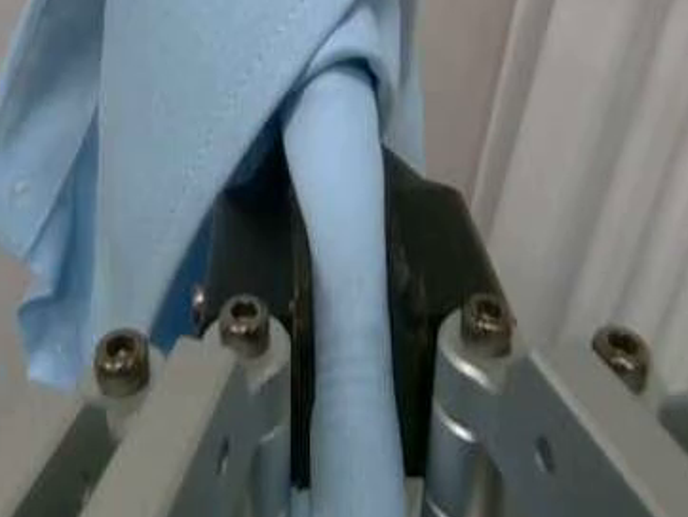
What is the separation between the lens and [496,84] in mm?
664

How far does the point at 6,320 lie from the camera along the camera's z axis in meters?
0.524

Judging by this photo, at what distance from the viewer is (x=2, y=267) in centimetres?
50.7

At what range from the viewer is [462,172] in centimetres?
69.7

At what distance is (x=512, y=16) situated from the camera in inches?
25.43

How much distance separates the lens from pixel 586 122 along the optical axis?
2.051 feet

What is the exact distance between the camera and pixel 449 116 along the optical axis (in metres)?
0.655
